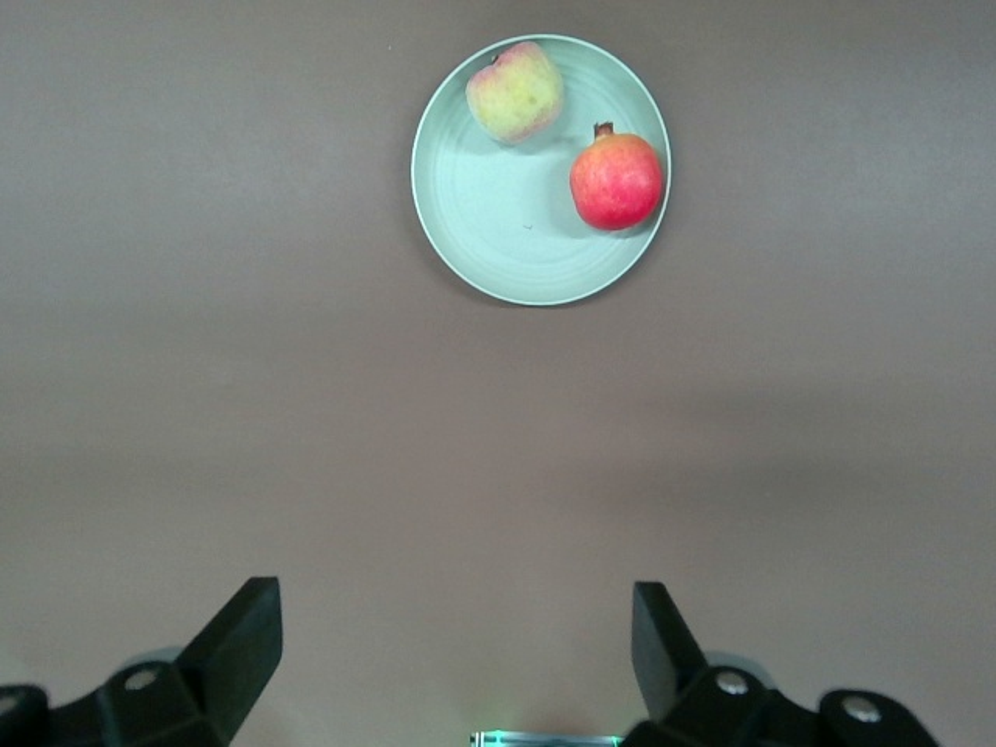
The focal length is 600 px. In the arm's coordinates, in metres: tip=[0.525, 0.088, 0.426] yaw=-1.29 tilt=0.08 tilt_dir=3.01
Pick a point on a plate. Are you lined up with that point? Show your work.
Plate: at (500, 218)
Going straight down, the gripper lands at: (500, 355)
Gap right in the image ≈ 0.002 m
Gap up in the image ≈ 0.127 m
Image right, in the arm's axes = (cos(yaw), sin(yaw)) = (cos(-1.29), sin(-1.29)) = (0.277, -0.961)
Image up, in the arm's axes = (-sin(yaw), cos(yaw)) = (0.961, 0.277)
Move = gap right × image right + gap up × image up = 0.002 × (0.277, -0.961) + 0.127 × (0.961, 0.277) = (0.123, 0.033) m
New position = tip + move = (0.525, 0.088) + (0.123, 0.033) = (0.648, 0.121) m
Distance to move = √(0.123² + 0.033²) = 0.127 m
Lined up (within 0.02 m)? 0.127 ≥ 0.02, so no
